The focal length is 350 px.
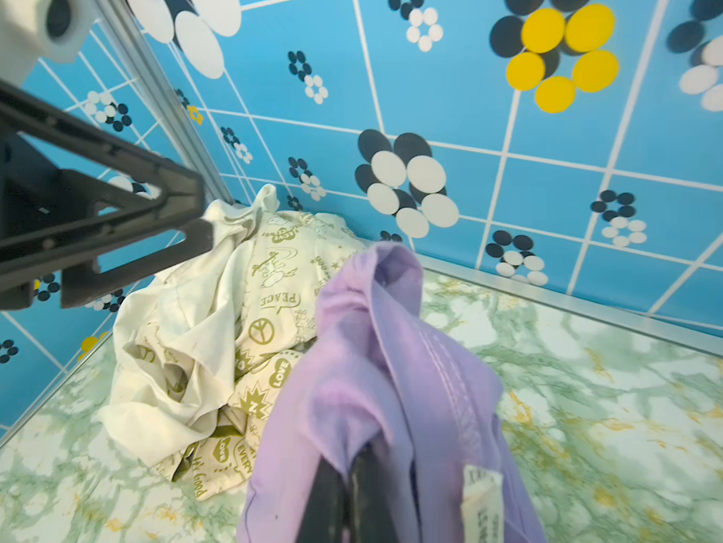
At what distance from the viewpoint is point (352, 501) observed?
72mm

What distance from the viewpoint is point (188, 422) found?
381mm

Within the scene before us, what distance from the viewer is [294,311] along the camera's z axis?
43.5 centimetres

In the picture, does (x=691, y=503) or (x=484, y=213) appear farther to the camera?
(x=484, y=213)

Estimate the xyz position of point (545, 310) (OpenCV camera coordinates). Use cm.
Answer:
(22.8, 4.5, 46.0)

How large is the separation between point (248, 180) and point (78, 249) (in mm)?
640

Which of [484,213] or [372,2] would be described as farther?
[484,213]

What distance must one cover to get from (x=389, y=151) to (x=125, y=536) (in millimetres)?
543

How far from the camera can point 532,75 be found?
33.5 centimetres

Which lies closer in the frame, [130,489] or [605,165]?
[605,165]

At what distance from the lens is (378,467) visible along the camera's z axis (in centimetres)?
8.5

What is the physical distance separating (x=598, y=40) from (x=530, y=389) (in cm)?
31.9

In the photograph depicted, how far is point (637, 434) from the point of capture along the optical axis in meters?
0.36

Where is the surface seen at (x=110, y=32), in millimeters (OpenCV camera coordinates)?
(-411, -367, 536)

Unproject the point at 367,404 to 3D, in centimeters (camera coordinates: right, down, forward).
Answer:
(0.1, 3.2, 9.2)

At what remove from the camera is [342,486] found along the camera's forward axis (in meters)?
0.07

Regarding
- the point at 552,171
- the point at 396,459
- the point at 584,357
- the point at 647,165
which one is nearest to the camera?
the point at 396,459

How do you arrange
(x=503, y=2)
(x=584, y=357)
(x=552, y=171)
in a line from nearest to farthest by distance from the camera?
(x=503, y=2) < (x=552, y=171) < (x=584, y=357)

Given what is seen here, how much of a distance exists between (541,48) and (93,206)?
0.36m

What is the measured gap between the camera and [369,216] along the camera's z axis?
0.60m

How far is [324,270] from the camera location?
0.48 meters

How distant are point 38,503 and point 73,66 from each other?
1.923 ft

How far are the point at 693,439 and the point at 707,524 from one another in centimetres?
6.5
